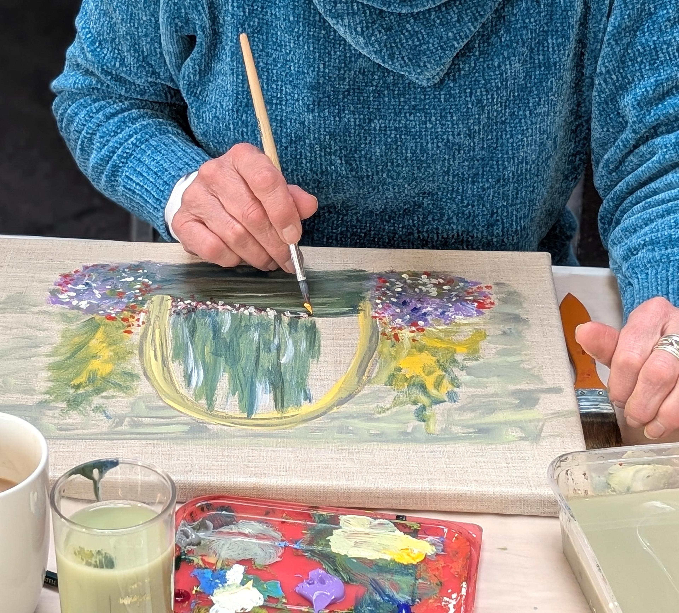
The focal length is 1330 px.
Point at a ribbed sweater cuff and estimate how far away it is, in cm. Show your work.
Pixel: (158, 176)
Edge pixels: (138, 216), (180, 136)
Size in the image = sqrt((180 - 138)**2 + (216 - 136)**2) = 90 px
Real size ~ 6.8 cm
Depth = focal length * real size / size in the image = 1330 * 6.8 / 90 = 100.5 cm
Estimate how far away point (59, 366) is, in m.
0.823
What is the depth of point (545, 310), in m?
0.899
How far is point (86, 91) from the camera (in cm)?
102.7
